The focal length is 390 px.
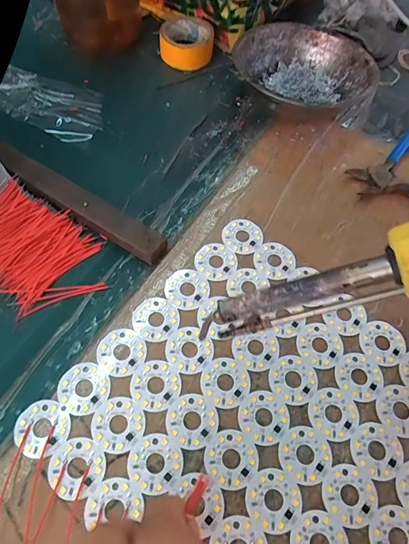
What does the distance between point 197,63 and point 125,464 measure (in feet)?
1.198

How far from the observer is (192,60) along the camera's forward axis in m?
0.386

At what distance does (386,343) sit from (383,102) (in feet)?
0.843

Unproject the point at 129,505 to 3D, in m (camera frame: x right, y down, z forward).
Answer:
(-0.040, 0.126, 0.209)

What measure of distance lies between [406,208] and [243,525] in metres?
0.262

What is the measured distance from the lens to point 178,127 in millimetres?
352

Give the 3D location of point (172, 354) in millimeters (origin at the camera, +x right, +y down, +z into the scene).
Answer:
(-20, 53, 249)

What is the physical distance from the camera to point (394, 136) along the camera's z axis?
0.368 meters

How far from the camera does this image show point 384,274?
17.2cm

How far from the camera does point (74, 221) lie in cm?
29.6

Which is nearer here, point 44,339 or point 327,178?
point 44,339

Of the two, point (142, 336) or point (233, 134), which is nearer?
point (142, 336)

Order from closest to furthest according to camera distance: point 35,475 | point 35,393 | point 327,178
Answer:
point 35,475 → point 35,393 → point 327,178

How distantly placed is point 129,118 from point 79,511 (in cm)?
30.6

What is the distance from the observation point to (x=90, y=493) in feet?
0.693

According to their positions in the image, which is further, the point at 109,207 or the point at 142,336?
the point at 109,207

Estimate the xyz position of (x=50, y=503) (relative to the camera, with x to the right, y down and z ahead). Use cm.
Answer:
(-8.3, 12.5, 20.9)

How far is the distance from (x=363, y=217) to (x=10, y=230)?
0.884 feet

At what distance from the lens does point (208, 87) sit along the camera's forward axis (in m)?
0.382

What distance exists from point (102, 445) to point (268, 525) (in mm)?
101

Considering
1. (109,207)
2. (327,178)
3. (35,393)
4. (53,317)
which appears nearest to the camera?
(35,393)

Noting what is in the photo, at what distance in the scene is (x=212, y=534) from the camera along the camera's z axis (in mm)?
205

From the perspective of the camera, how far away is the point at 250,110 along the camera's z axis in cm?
36.8
